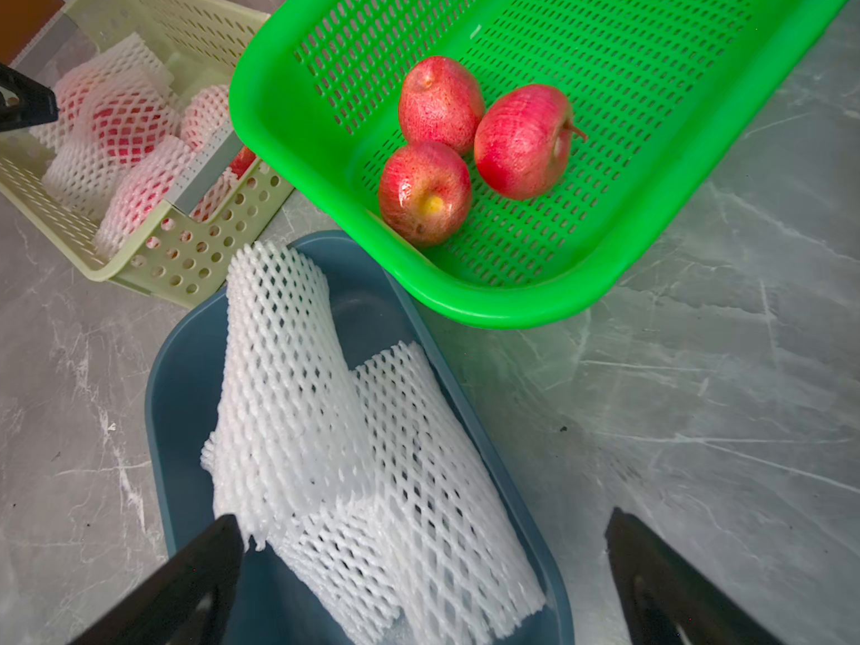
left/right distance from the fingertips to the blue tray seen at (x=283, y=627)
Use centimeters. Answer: Looks like 8.2 cm to the left.
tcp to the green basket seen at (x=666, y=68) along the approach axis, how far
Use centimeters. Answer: About 25.8 cm.
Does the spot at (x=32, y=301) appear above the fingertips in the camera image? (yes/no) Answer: Yes.
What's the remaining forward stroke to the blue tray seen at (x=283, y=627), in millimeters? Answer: 56 mm more.
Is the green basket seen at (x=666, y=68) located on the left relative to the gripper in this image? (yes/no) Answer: no
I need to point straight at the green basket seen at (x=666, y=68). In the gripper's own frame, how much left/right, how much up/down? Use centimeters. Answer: It's 17.2 cm to the right and 12.0 cm up.
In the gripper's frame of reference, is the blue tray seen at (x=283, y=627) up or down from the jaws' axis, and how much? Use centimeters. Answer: In the gripper frame, the vertical correction needed to align with the blue tray seen at (x=283, y=627) is 15.4 cm down.
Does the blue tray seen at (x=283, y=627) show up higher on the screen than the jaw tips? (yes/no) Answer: No.
